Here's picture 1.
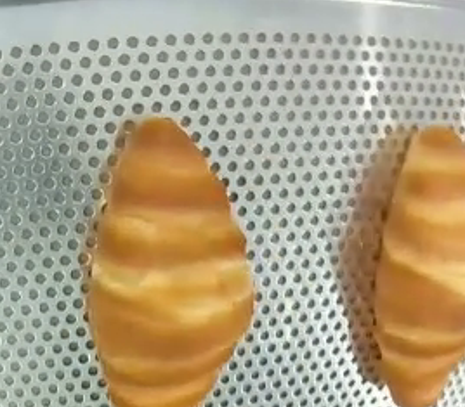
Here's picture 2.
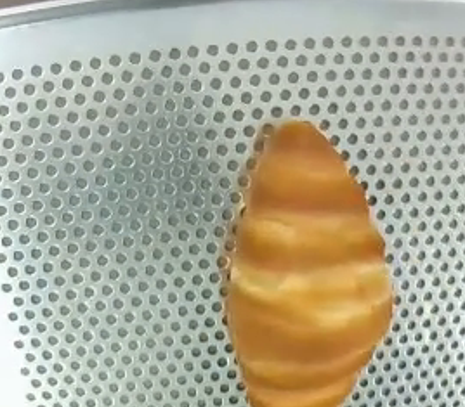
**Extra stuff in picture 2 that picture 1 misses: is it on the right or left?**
Left

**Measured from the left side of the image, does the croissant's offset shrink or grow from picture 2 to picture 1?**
Shrink

